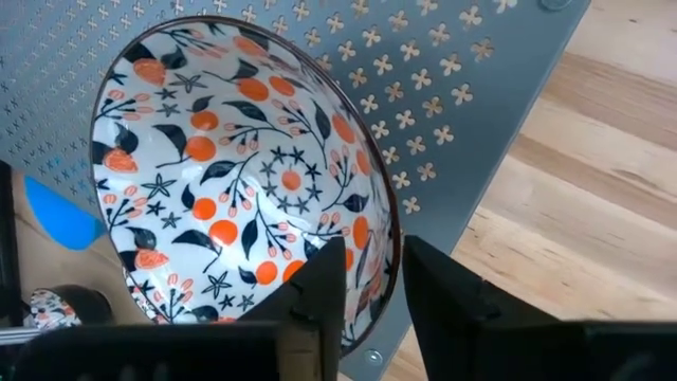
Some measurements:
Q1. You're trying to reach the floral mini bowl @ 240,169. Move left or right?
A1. Left.

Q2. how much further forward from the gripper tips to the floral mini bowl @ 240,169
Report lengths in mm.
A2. 48 mm.

